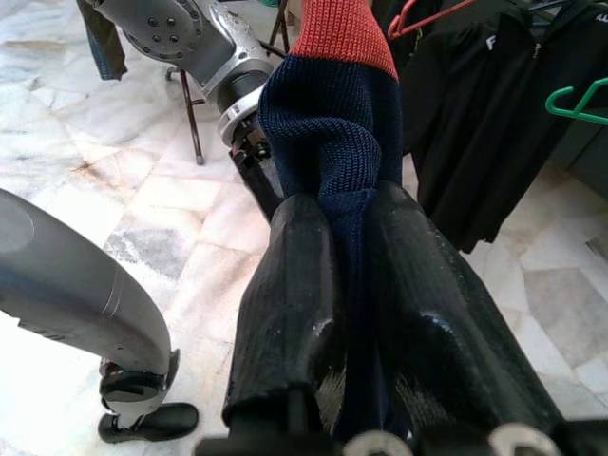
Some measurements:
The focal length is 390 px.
[request] Which one's nearer, the point at 463,194 or the cloth at pixel 333,104?
A: the point at 463,194
B: the cloth at pixel 333,104
[reply] B
[request] Which one's nearer, the point at 246,148 or the point at 180,274?
A: the point at 246,148
B: the point at 180,274
[reply] A
[request] Which one's nearer, the point at 361,270 or the point at 153,147?
A: the point at 153,147
B: the point at 361,270
[reply] B
[request] Which one's nearer, the point at 288,58 or the point at 433,182?
A: the point at 433,182
B: the point at 288,58
[reply] B
